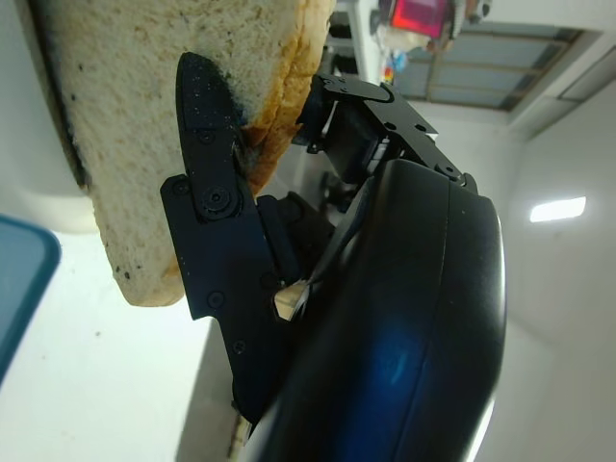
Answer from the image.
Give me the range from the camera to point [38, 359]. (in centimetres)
29.8 cm
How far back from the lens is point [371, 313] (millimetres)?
55 mm
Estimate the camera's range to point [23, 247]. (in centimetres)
26.4 cm
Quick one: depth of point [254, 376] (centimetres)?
6.9 cm
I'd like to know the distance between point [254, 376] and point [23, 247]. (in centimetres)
31.2 cm
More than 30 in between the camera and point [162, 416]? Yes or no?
no
